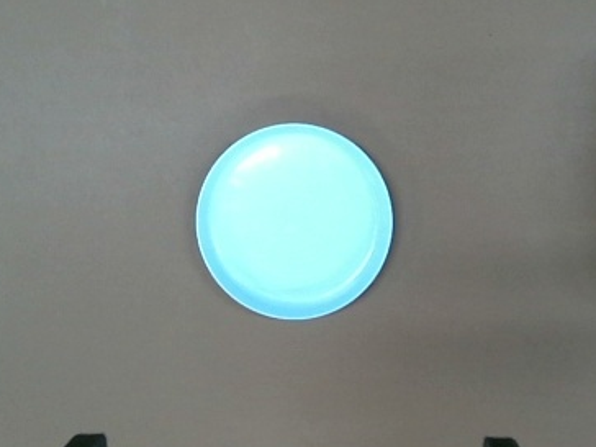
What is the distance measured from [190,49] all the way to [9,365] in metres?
0.36

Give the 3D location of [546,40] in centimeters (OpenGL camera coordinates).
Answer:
(23.7, 17.5, -59.2)

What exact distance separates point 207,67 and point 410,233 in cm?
25.2

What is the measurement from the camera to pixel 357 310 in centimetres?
62.2

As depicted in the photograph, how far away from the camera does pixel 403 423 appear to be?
2.058ft

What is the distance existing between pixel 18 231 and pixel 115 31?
0.22 metres

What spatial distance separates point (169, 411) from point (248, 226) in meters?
0.20

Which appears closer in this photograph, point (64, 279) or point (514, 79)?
point (514, 79)

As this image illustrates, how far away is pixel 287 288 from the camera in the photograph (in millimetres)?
622

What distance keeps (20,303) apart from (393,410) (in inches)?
15.19

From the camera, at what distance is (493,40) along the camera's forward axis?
0.59m

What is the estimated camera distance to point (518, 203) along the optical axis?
60.5cm

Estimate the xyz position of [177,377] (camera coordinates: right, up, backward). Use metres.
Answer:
(-0.119, -0.154, -0.638)

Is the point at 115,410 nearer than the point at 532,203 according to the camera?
No

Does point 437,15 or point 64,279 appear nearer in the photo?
point 437,15

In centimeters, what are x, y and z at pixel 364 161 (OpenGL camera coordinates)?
(6.3, 5.8, -59.6)

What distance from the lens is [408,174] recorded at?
610mm

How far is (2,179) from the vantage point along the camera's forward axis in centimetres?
63.4

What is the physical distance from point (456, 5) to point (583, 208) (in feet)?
0.76

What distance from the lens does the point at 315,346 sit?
2.058 feet

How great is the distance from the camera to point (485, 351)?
0.62 m
